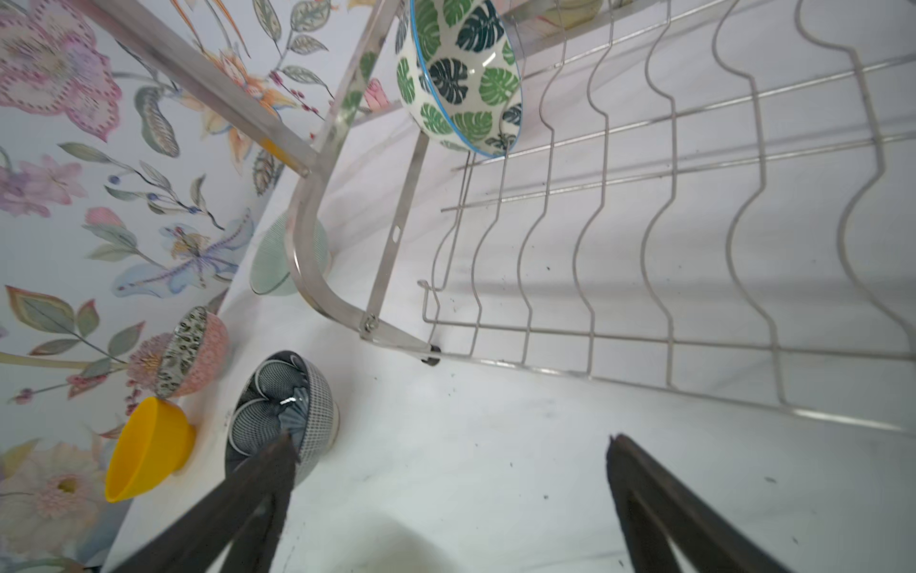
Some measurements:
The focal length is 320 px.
How far forward is the green-leaf white bowl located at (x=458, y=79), measured from the fingertips along where the gripper points? Roughly is fine. Answer in a sentence.
For the fingertips to be even with the green-leaf white bowl, the arm must advance 247 mm.

In which direction and by how much should the end effector translate sideways to align with the green-leaf white bowl? Roughly is fine. Answer in a sentence.
The left-right offset of the green-leaf white bowl with respect to the end effector is 15 mm right.

Per the end effector's camera, does it need to go up or down to point at the green-leaf white bowl? Answer in a sentence.
To aim directly at the green-leaf white bowl, the end effector must shift, in its own camera frame, up.

